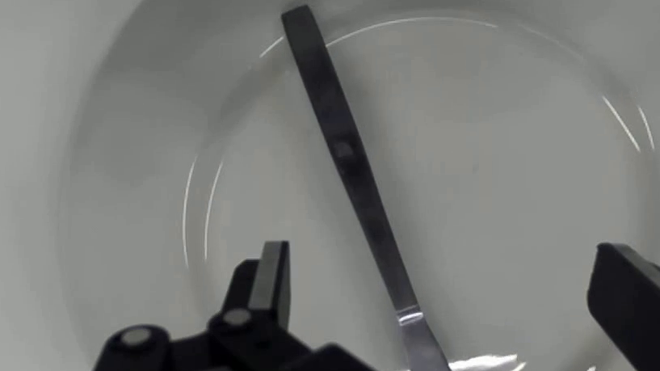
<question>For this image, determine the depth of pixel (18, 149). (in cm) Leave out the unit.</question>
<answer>20.2</answer>
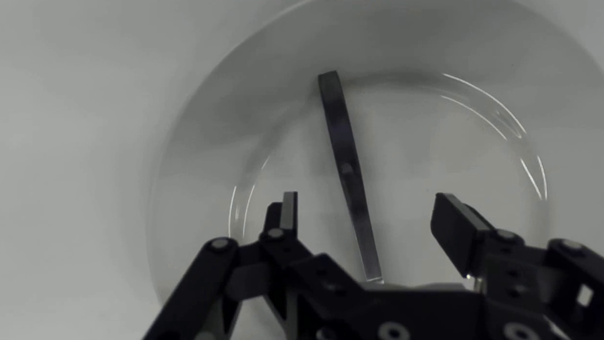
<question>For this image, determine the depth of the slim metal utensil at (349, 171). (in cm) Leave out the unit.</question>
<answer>17.0</answer>
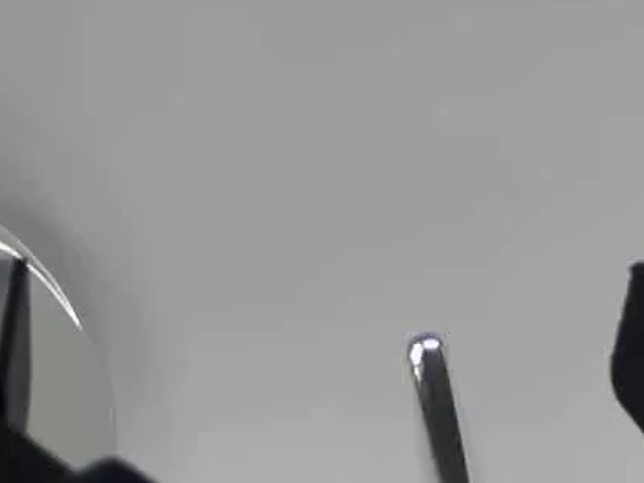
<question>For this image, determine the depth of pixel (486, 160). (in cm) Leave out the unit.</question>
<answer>49.2</answer>
